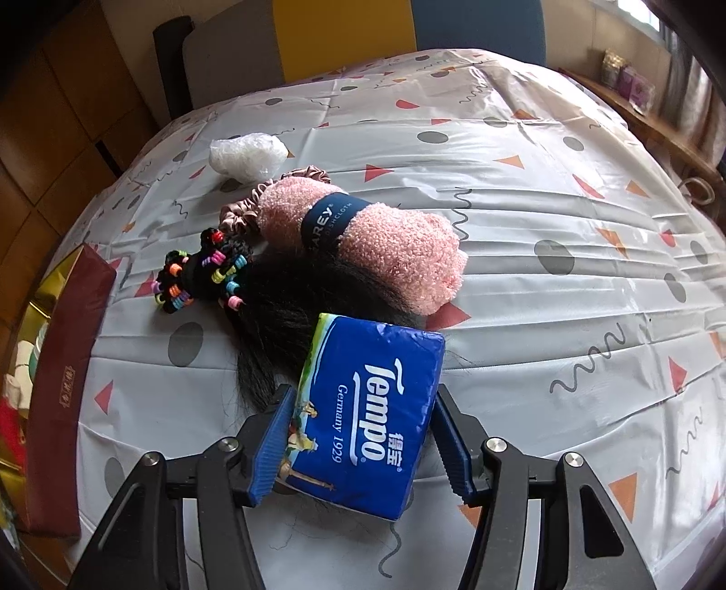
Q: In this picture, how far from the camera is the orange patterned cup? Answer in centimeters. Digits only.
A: orange patterned cup not found
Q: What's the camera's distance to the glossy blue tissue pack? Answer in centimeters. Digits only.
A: 9.4
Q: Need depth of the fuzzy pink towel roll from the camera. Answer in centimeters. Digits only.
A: 12.0
